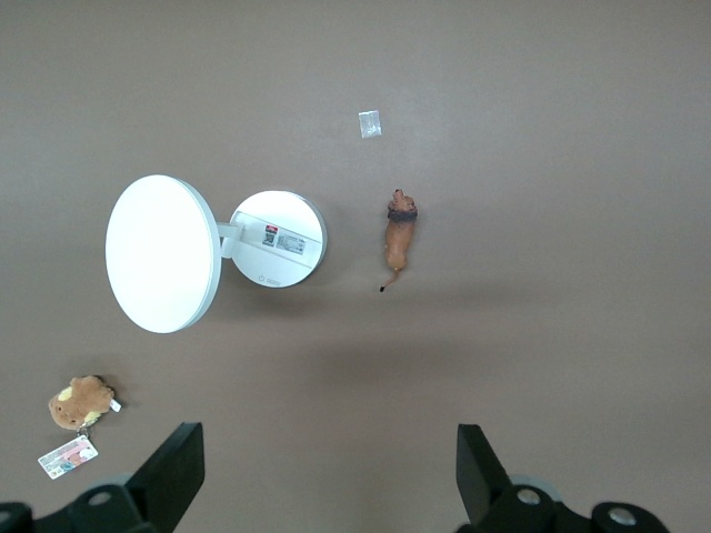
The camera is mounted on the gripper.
Operator: Locate a tag and estimate the distance from the camera (cm). (Use 'NOT_FOUND' if it's out of view.)
Robot: (68, 456), 62 centimeters
